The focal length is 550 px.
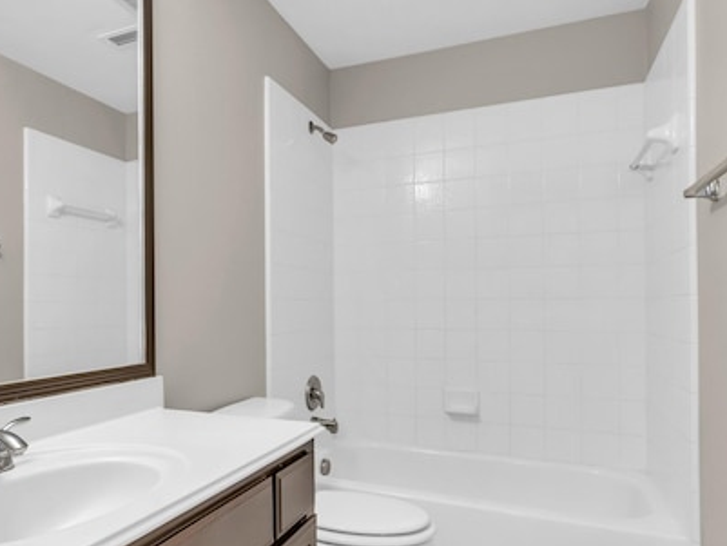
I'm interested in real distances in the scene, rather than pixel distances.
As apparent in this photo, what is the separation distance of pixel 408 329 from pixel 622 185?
1136mm

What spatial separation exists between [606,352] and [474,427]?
671mm

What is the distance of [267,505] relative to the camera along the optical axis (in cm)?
105

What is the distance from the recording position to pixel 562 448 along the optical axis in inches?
101

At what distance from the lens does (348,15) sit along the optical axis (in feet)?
8.05

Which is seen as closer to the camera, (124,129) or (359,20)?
(124,129)

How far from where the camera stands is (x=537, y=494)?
250cm

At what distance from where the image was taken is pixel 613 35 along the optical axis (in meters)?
2.61

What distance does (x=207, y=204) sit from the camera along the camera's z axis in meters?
1.78

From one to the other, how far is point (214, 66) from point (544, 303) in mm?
1765

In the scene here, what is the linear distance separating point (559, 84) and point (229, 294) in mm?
1817

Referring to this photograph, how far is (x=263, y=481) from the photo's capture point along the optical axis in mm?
1044

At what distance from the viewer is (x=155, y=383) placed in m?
1.44

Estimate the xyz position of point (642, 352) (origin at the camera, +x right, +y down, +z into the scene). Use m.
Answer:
(1.18, 0.35, 2.51)

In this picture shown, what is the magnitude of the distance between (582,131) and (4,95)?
7.65 ft

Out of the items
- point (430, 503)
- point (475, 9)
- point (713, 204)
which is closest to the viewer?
point (713, 204)

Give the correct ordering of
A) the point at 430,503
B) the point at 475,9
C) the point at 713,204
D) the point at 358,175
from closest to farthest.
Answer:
the point at 713,204 < the point at 430,503 < the point at 475,9 < the point at 358,175

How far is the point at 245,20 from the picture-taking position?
2.10m

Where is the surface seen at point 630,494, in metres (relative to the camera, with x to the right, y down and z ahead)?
(1.07, 0.91, 2.35)

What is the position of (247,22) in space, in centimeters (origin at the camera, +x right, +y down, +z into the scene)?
(-46, -96, 211)

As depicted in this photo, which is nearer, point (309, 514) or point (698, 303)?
point (309, 514)

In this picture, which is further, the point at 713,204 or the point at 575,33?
the point at 575,33

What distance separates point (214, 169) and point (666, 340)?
1741 millimetres
